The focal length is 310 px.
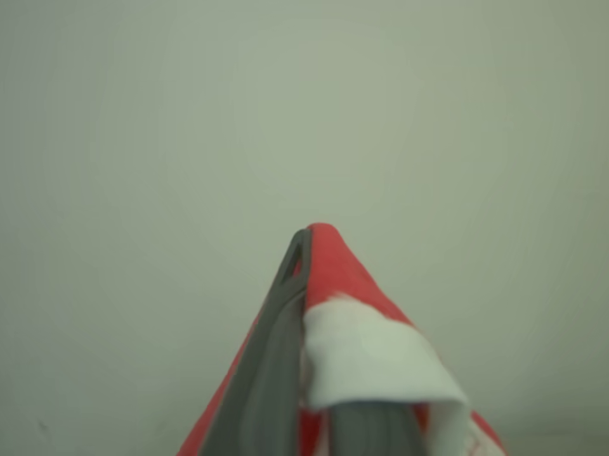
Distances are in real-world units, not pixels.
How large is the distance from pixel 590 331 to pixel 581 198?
0.33m

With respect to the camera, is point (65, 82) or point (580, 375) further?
point (580, 375)

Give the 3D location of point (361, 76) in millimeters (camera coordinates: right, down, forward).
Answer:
(113, -298, 639)

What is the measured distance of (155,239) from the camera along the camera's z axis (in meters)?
0.68

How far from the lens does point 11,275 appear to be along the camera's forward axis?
2.201 feet

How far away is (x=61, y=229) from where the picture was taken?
2.183 feet

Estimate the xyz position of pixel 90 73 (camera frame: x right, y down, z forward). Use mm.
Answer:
(-422, -307, 623)

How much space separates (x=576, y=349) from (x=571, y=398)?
136mm

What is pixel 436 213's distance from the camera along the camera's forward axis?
68.6cm

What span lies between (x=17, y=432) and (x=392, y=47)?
123.3 cm

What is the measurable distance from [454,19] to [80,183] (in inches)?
32.47

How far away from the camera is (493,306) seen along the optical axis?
2.342 ft

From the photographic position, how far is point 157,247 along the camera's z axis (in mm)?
677

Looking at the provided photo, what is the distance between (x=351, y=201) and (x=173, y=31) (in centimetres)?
48.1

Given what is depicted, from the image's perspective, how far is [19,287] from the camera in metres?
0.67

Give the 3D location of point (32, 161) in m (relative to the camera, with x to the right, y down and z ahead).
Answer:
(-0.570, -0.140, 0.644)

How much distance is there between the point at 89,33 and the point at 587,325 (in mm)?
1273

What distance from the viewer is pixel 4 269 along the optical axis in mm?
669

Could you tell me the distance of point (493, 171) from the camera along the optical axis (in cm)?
68.1
